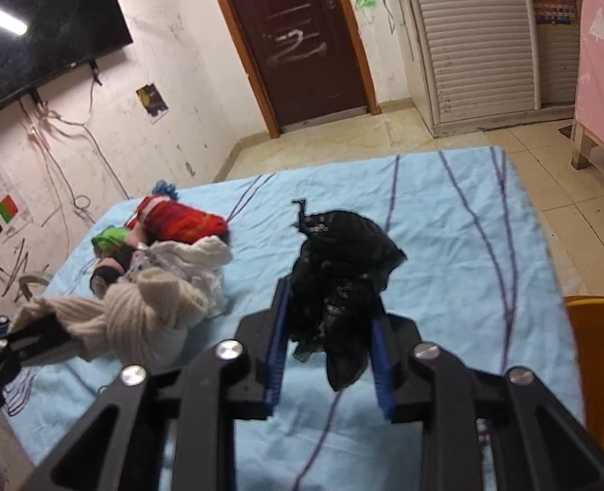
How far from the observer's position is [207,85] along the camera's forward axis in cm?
216.1

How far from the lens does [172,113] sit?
1.726 m

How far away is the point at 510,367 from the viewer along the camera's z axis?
0.130 m

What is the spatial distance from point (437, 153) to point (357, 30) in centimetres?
211.2

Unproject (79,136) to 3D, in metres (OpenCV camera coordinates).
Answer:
(-0.965, -0.432, 1.048)

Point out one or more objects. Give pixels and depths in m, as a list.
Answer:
- crumpled black bag [342,273]: 0.106 m

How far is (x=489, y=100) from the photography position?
4.961ft

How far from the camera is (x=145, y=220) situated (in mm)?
245

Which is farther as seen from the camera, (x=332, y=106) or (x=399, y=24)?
(x=332, y=106)

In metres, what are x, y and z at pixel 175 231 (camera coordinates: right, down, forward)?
(-0.104, -0.010, 0.248)

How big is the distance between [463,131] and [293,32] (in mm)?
1411

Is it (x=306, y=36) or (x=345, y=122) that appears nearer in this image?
(x=306, y=36)

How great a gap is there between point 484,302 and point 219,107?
2.564 metres

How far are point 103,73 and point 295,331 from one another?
1.668 m

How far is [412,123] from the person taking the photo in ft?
6.480

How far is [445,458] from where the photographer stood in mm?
46

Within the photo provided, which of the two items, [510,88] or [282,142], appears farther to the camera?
[282,142]

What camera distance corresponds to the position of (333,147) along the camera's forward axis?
2056 mm
